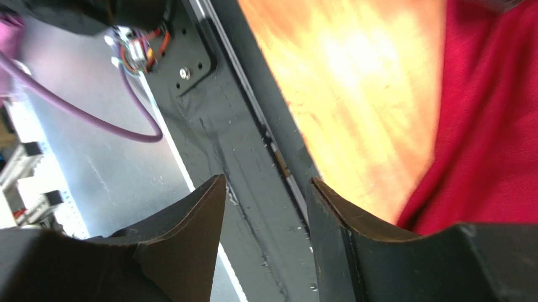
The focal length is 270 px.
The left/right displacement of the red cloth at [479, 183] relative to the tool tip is 14.7 centimetres right.
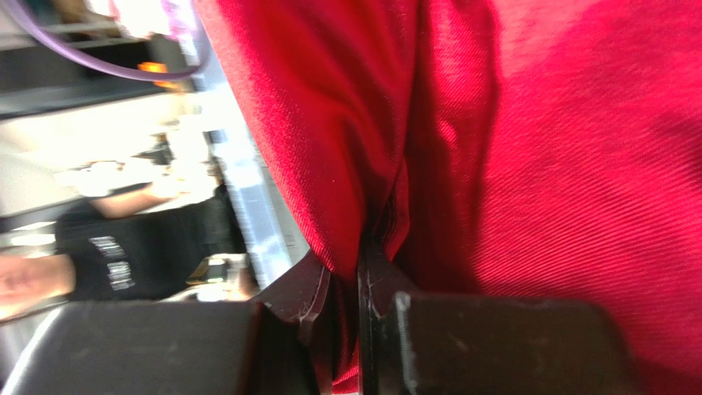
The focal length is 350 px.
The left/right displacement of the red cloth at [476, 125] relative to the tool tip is 3.3 centimetres right.
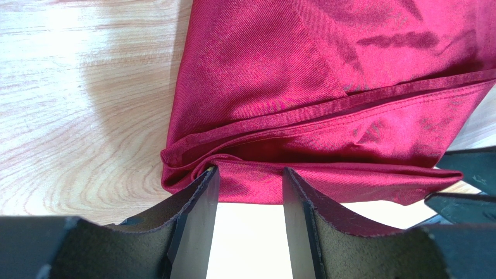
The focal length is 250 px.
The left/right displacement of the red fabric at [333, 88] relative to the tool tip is 5.3 centimetres right.
